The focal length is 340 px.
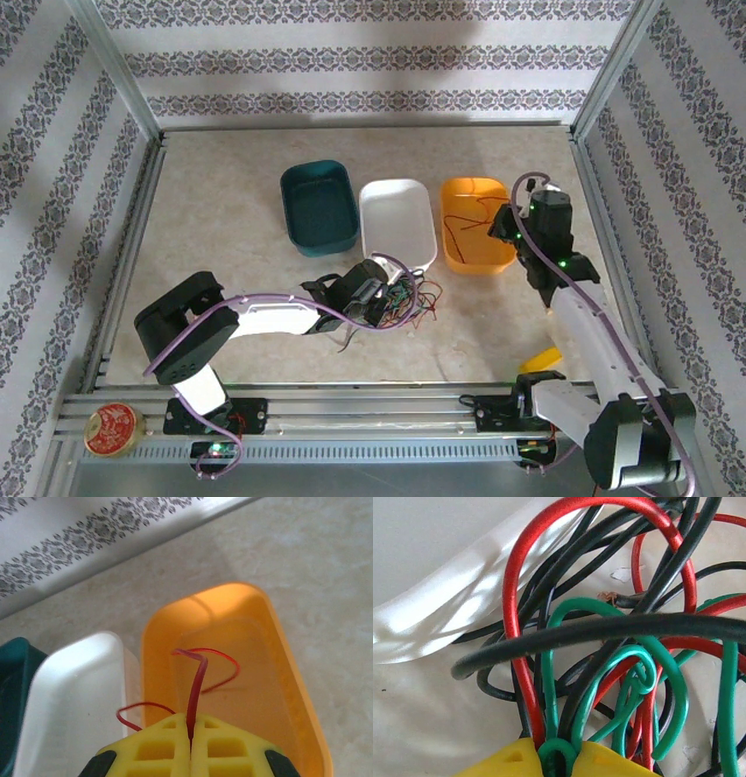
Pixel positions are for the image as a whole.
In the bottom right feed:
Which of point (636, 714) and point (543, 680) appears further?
point (636, 714)

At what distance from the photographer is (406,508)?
145 mm

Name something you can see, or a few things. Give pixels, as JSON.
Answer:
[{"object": "green cable", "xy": [549, 680]}]

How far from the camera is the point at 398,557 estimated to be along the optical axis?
13.9cm

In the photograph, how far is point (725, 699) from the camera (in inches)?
3.20

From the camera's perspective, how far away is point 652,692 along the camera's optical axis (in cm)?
10.2

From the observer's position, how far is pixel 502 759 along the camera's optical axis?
8.1 cm

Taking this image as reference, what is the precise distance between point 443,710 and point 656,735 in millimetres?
77

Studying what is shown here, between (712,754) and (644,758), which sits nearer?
(644,758)

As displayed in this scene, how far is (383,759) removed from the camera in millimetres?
119

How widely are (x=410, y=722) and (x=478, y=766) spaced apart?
0.06 meters

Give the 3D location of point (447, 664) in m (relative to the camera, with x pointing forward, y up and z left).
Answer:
(0.130, -0.011, 0.044)

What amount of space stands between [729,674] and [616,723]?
0.134ft

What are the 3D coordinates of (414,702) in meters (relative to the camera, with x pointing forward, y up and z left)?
(0.126, -0.025, 0.055)

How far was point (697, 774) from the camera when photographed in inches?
5.00

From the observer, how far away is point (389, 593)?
0.442 feet

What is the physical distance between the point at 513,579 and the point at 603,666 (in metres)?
0.03

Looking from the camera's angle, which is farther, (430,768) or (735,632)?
(430,768)
